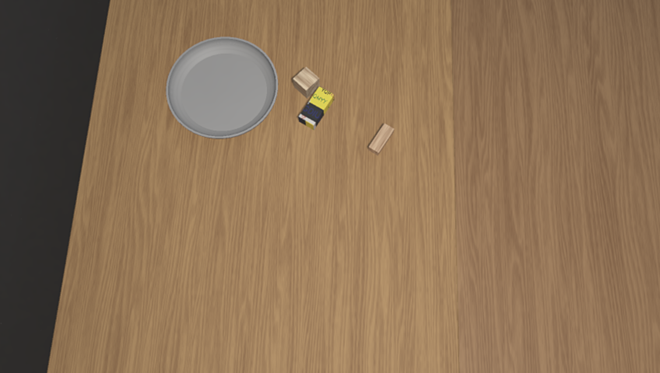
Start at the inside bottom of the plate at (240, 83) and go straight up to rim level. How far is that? 2.0 cm
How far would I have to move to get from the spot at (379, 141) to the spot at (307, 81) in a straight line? 15.9 cm
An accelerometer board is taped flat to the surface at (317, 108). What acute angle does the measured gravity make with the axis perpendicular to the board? 1 deg
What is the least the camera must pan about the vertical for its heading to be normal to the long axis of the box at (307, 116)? 58 deg
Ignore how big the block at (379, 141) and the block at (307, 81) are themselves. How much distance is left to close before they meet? 13.4 cm
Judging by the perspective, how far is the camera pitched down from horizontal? 73 deg
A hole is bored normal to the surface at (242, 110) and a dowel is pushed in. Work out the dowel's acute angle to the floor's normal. 0 deg
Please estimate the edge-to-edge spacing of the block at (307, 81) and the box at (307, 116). 0.6 cm
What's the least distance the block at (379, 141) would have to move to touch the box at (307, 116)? 9.8 cm
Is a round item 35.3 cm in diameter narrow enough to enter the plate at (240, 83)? no
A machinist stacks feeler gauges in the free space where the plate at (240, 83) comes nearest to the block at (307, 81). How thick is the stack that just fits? 2.6 cm
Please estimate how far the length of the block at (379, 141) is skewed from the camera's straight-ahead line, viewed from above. 35 deg
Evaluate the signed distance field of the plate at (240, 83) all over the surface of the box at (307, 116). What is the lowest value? 4.8 cm
